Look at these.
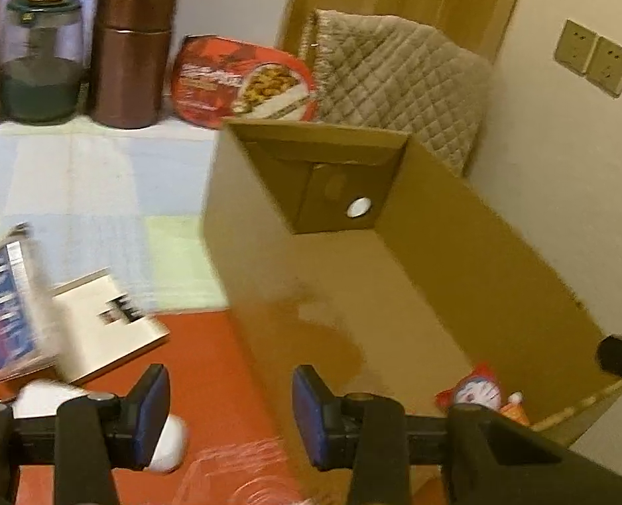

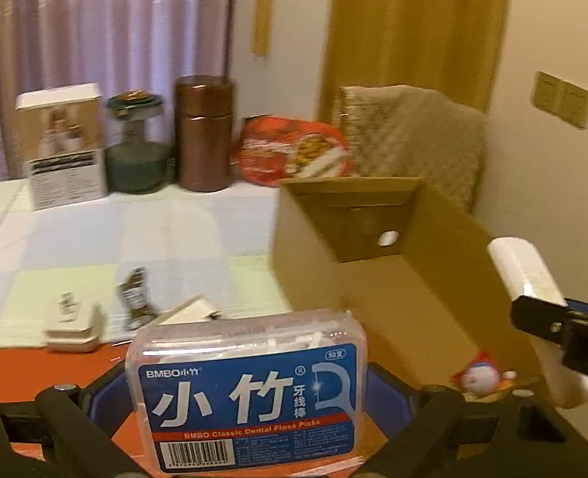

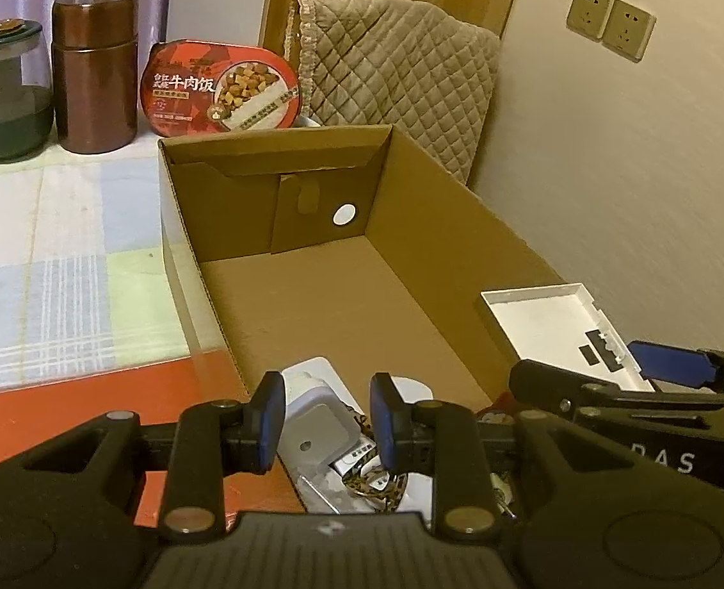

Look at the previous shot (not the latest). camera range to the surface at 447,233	0.511 m.
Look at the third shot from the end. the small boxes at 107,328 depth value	0.361 m.
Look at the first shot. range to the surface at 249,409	0.351 m.
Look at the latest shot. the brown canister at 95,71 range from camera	0.451 m.
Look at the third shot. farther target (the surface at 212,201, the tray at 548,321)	The surface at 212,201.
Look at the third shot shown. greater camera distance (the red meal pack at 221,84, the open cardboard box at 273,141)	The red meal pack.
